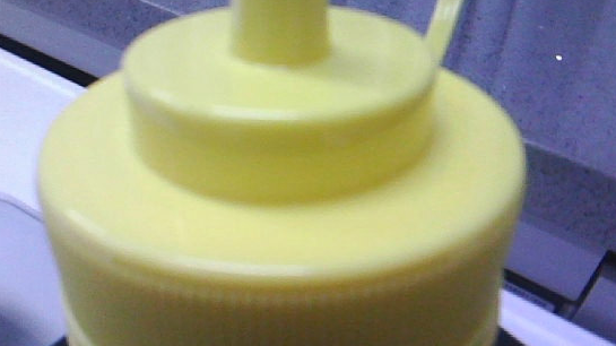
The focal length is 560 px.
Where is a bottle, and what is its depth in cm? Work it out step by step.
Pixel: (280, 200)
Opposite edges: (41, 192), (521, 192)
Size in the image = 521 − 41 = 480 px
Actual size ≈ 5.4 cm
Distance from the camera = focal length × actual size ÷ size in the image = 560 × 5.4 ÷ 480 = 6.3 cm
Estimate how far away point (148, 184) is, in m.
0.062
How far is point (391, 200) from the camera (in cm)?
6.0
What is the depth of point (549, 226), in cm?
31.2
